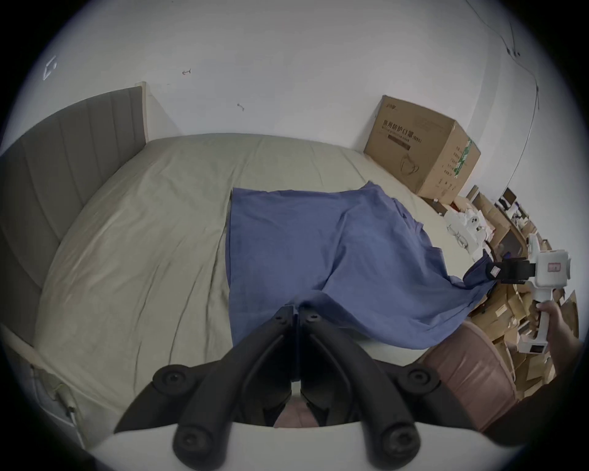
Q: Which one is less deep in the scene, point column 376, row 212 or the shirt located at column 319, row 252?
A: The shirt located at column 319, row 252
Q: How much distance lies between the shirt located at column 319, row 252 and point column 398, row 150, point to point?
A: 995 millimetres
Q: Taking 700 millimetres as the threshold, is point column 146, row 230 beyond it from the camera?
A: No
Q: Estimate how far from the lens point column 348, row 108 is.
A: 925 millimetres
